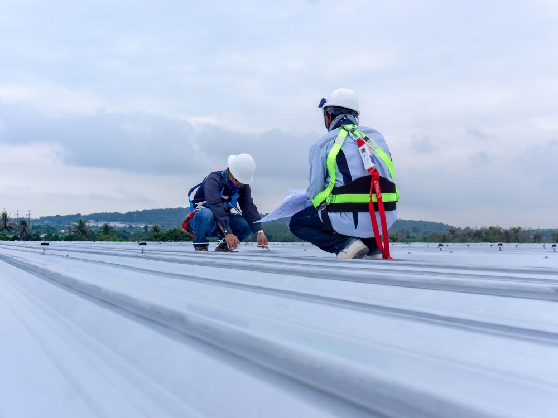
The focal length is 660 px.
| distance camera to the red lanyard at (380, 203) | 402 cm. |
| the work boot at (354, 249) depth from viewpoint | 412 cm. |
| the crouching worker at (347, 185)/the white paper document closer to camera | The crouching worker. |
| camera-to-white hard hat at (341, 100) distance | 454 cm. |
